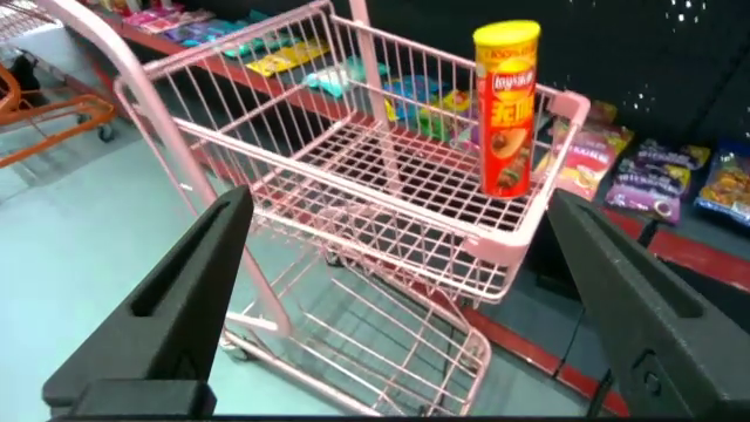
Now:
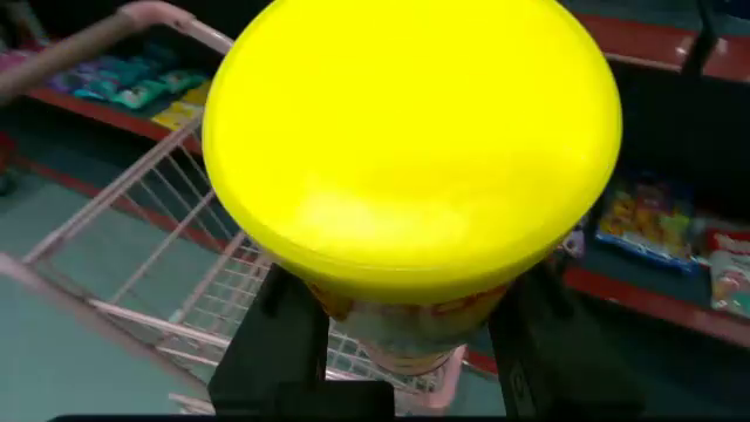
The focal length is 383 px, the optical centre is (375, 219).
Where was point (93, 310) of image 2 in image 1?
[181, 135]
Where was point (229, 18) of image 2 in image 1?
out of view
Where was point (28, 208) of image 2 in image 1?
[125, 155]
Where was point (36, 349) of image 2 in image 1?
[109, 271]
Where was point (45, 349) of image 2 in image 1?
[115, 272]
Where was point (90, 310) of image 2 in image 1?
[179, 134]
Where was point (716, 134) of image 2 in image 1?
out of view
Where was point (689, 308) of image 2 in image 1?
out of view
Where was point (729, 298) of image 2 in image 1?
out of view
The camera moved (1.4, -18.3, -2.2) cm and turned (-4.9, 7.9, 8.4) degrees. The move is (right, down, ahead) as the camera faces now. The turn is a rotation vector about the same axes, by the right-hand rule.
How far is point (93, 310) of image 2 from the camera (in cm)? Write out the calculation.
In image 1: (181, 135)
Lens distortion: small
Corrected for the turn = (181, 135) rotated by (4.9, -7.9, -8.4) degrees = (90, 128)
Shift in y = 128 - 310 = -182 px
Pixels from centre = 128 - 219 = -91 px
Depth = (focal length · move down - pixels from centre · move ahead) / shift = (383 · (-18.3) - (-91) · (-2.2)) / (-182) = (-7008.9 - 200.2) / (-182) = -7209.1 / (-182) = 39.6 cm
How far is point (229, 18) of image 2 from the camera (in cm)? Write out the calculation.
In image 1: out of view, so can't triangulate
Estimated depth ≈ 98.7 cm
